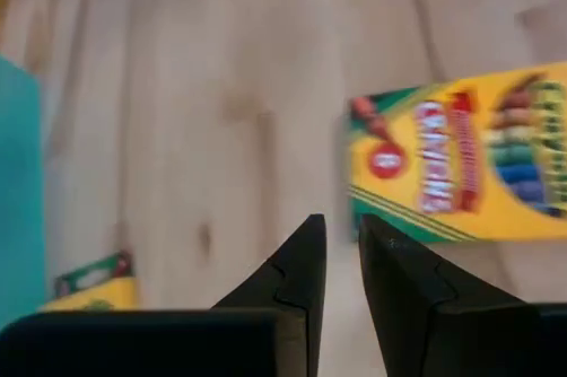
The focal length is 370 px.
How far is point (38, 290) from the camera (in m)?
0.25
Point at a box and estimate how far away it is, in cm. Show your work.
Location: (485, 156)
Endpoints: (498, 72), (505, 239)
Span in the image = sqrt((505 - 498)^2 + (239 - 72)^2) = 167 px
Actual span: about 7.1 cm
Distance = focal length * actual span / span in the image = 370 * 7.1 / 167 = 15.7 cm
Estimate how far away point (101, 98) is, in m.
0.28
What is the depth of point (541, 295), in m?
0.14
